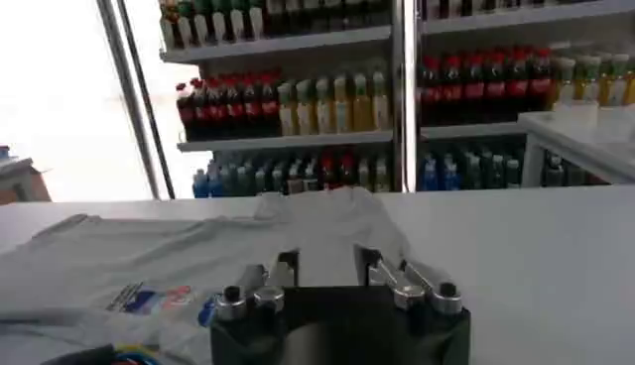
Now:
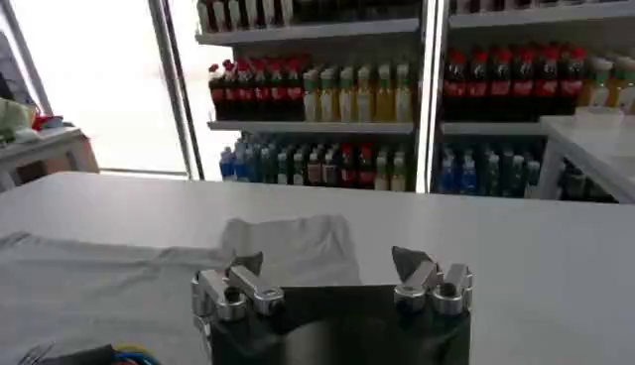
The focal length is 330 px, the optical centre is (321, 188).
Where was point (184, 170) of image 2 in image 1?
[151, 197]
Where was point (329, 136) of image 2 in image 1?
[308, 149]
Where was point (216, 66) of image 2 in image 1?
[184, 85]
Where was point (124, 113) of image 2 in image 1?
[82, 142]
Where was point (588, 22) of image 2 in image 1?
[545, 27]
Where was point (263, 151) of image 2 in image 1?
[239, 170]
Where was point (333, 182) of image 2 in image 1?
hidden
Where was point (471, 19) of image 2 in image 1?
[441, 25]
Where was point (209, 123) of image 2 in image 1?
[179, 145]
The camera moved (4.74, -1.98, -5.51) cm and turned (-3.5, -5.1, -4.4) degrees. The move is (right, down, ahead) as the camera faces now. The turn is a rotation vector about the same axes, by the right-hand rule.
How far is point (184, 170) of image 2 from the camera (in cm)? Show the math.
In image 1: (151, 197)
Lens distortion: small
Corrected for the turn = (151, 197) rotated by (3.5, 5.1, 4.4) degrees = (187, 165)
Parallax in y = 165 - 170 = -5 px, too small to triangulate
Depth by eye ≈ 246.6 cm
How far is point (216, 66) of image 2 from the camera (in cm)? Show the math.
In image 1: (184, 85)
Lens distortion: small
Corrected for the turn = (184, 85) rotated by (3.5, 5.1, 4.4) degrees = (224, 57)
Parallax in y = 57 - 66 = -9 px, too small to triangulate
Depth by eye ≈ 141.6 cm
